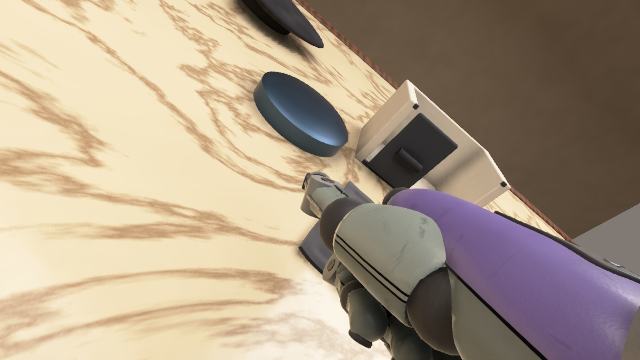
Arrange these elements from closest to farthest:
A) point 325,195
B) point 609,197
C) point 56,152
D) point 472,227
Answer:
1. point 472,227
2. point 325,195
3. point 56,152
4. point 609,197

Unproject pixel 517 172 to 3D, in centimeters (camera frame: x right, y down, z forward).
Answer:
(273.8, -10.4, 430.4)

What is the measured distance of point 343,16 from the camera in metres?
3.80

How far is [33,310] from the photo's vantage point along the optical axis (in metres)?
0.15

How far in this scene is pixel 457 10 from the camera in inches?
139.42

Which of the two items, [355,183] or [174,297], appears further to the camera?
[355,183]

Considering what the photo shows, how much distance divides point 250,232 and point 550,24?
14.648 ft

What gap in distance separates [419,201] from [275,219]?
215 millimetres

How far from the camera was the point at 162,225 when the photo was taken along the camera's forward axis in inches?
8.87

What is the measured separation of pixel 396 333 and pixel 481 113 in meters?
4.52

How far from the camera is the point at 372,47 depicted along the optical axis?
390.3 cm

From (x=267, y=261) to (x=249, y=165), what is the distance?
0.376 feet

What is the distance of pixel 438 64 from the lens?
12.625ft

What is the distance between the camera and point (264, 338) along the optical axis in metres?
0.22

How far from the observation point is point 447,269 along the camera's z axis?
78 millimetres

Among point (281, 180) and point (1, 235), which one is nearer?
point (1, 235)

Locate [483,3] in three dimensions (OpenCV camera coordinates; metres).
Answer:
(1.824, -1.969, 3.462)

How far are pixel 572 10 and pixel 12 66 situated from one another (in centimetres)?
461.9

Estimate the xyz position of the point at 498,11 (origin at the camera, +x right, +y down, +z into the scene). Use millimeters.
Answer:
(1996, -1884, 3471)

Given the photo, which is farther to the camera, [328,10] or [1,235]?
[328,10]

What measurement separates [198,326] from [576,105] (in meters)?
4.89

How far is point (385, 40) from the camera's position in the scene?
3.84 m

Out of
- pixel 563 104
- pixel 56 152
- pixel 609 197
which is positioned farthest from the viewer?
pixel 609 197
